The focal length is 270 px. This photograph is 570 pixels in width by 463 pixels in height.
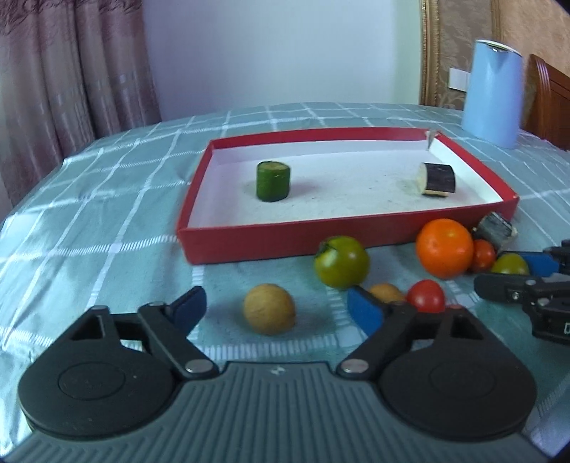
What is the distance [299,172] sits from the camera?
11.48 inches

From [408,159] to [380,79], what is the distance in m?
0.854

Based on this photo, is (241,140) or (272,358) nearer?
(272,358)

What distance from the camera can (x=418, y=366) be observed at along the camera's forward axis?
5.4 cm

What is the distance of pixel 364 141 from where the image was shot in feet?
1.074

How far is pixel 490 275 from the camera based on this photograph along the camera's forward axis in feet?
0.421

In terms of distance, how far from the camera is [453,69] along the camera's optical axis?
29.30 inches

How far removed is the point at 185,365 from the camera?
0.198ft

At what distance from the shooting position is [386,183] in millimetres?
266

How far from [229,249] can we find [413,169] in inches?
9.58

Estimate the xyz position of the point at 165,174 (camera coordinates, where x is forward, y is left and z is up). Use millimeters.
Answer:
(317, 145, 66)

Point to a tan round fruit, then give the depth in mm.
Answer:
[269,308], 132 mm

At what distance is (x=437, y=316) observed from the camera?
83 millimetres

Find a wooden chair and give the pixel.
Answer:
[549, 103]

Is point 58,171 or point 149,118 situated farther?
point 149,118

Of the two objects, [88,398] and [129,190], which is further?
[129,190]

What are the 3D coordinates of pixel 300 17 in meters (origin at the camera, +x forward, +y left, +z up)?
(0.831, -0.089, 0.844)

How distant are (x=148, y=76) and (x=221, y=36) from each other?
409 millimetres

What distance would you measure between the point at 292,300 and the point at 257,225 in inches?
2.17
